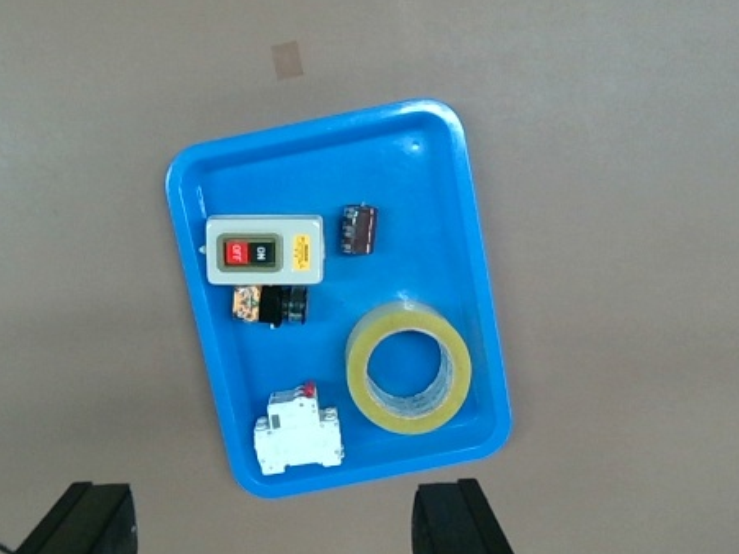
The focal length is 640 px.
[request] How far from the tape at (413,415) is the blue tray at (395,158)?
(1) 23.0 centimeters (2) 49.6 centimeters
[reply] 1
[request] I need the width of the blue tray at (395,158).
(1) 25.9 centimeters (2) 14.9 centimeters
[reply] 1
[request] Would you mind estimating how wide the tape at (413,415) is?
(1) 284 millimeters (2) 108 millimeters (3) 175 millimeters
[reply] 2
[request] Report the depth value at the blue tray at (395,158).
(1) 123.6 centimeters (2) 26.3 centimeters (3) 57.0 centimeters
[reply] 3
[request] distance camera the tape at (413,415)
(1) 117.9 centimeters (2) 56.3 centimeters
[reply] 2
